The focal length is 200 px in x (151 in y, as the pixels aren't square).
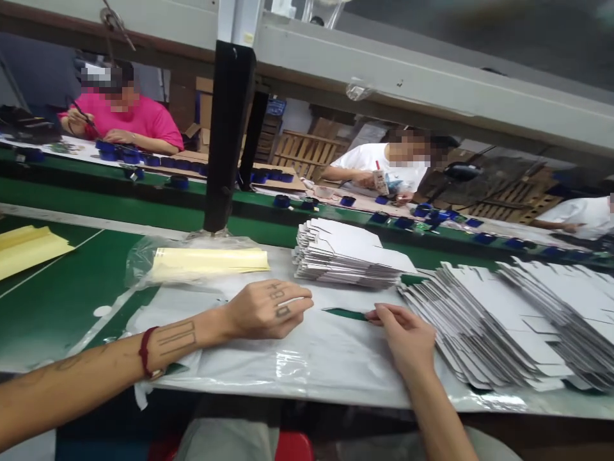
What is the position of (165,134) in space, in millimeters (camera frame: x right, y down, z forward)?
(-740, -670, 942)

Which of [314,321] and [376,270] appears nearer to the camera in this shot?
[314,321]

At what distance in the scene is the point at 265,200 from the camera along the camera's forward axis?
0.771 metres

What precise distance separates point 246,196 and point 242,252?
432 millimetres

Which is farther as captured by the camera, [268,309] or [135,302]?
[135,302]

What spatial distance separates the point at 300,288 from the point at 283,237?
1.436 feet

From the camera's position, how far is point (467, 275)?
0.451 metres

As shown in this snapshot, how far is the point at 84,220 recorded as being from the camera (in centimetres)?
36.9

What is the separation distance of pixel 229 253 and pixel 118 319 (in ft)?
0.692

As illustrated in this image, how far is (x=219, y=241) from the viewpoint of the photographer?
1.368ft

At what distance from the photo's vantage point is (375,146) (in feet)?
3.717

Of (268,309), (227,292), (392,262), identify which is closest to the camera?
(268,309)

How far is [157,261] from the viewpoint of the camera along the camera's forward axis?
326mm

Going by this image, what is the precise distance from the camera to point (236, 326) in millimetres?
226

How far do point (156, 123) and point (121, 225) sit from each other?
0.922 m

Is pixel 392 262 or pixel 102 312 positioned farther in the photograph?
pixel 392 262

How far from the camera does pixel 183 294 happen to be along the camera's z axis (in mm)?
300

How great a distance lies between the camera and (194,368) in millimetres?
228

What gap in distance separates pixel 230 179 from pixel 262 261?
0.735ft

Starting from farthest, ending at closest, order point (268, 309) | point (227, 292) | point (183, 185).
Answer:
1. point (183, 185)
2. point (227, 292)
3. point (268, 309)

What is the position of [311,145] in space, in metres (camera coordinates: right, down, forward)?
(0.048, -1.646, 3.027)

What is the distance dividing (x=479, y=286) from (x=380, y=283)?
0.166 meters

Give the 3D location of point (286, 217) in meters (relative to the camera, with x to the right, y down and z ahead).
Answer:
(-0.092, -0.074, 0.852)
